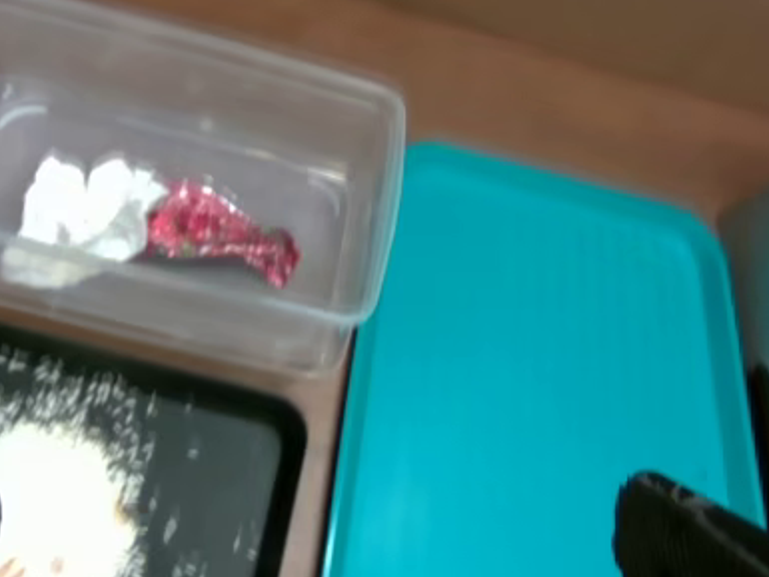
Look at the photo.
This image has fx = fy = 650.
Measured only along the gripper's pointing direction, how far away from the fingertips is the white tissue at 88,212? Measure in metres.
Approximately 0.334 m.
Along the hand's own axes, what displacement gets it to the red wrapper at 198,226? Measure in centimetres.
7.8 cm left / 10.2 cm down / 35.0 cm forward.
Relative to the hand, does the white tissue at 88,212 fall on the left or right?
Left.
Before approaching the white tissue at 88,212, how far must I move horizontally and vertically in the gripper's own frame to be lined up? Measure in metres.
0.148 m left / 0.085 m down.
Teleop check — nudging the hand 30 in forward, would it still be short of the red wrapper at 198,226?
no
